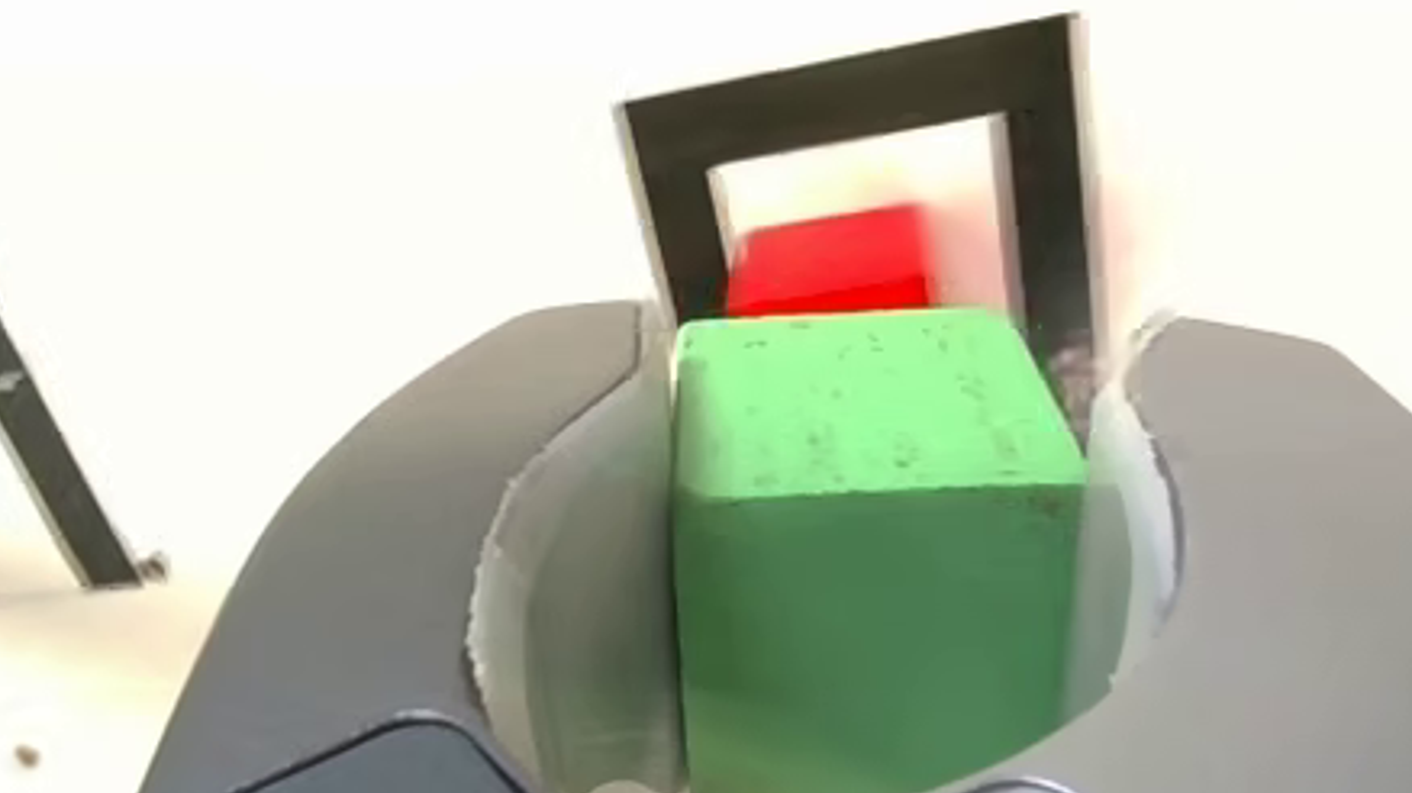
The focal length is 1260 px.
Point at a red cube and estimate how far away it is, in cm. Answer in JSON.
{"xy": [830, 259], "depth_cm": 26.3}
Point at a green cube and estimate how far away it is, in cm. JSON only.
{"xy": [875, 543], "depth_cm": 11.2}
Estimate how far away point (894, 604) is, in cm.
11.3
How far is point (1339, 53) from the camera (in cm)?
25.2
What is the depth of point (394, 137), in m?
0.286
